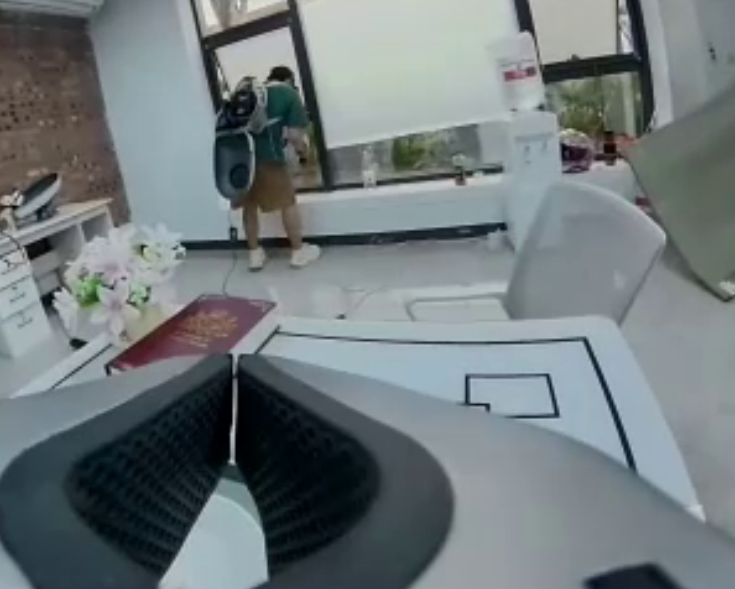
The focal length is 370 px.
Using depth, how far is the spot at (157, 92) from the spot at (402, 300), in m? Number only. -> 2.78
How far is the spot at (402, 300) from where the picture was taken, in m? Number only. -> 2.30
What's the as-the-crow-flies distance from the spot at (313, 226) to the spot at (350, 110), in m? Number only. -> 1.01
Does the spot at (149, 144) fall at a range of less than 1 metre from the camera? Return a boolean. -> False
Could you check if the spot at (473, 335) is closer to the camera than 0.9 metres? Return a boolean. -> True
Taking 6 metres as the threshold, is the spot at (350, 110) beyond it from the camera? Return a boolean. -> False
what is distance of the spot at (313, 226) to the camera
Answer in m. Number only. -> 3.06
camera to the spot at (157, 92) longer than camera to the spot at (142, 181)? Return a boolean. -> False
